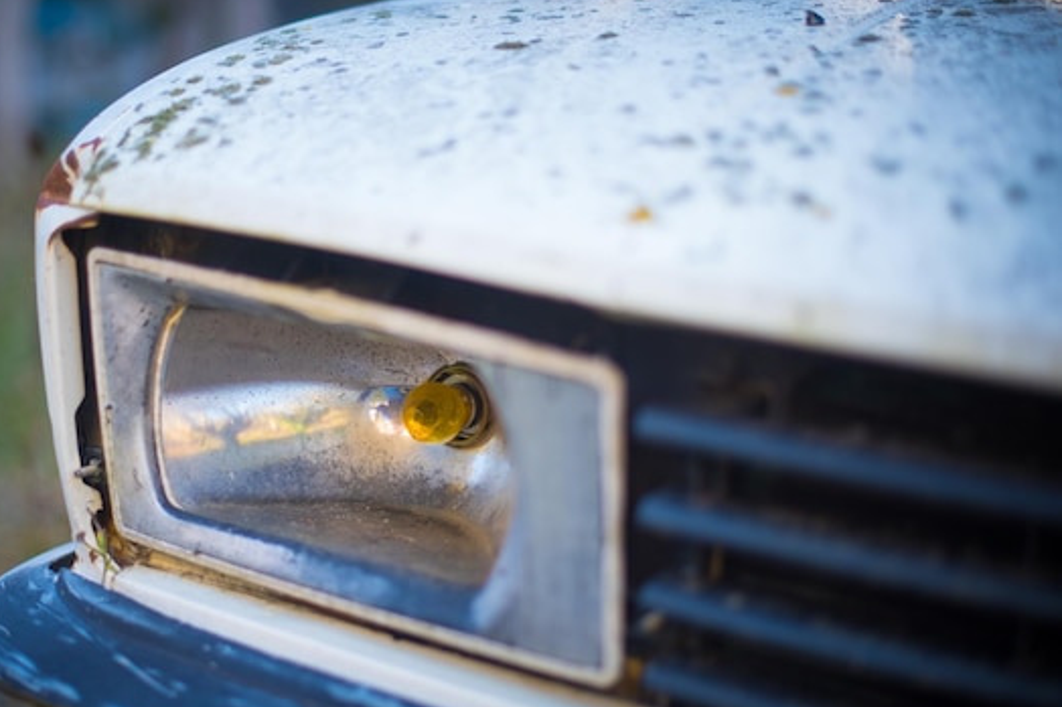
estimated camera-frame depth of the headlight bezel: 75.0 cm.
